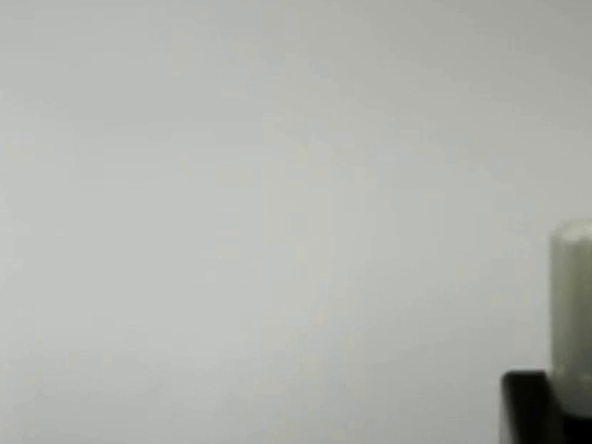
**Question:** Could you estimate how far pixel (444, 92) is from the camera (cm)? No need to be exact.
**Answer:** Approximately 53 centimetres

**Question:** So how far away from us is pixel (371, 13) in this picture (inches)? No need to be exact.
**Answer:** Approximately 23 inches

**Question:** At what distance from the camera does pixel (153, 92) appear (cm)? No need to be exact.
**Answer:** Approximately 49 centimetres

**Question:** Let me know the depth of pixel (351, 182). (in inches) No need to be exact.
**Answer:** Approximately 18 inches

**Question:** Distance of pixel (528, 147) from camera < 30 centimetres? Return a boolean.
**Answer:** False

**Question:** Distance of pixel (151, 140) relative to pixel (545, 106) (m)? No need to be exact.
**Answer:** Approximately 0.21 metres

